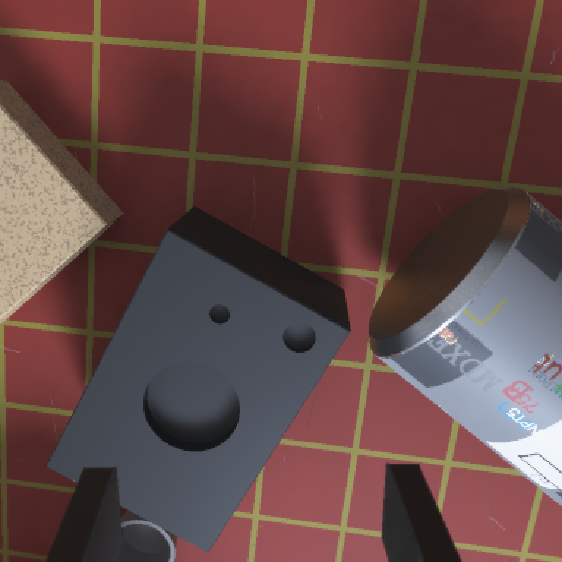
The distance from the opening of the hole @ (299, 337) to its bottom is 3 millimeters.
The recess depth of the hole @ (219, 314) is 3 millimeters.
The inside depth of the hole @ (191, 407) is 6 millimeters.
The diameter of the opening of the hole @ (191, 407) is 35 millimeters.
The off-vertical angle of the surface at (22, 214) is 90°.
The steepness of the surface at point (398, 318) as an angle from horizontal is 90°.
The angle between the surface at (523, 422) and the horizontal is 28°.
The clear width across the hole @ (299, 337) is 11 millimeters.
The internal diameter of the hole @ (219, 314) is 7 millimeters.
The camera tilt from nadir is 16°.
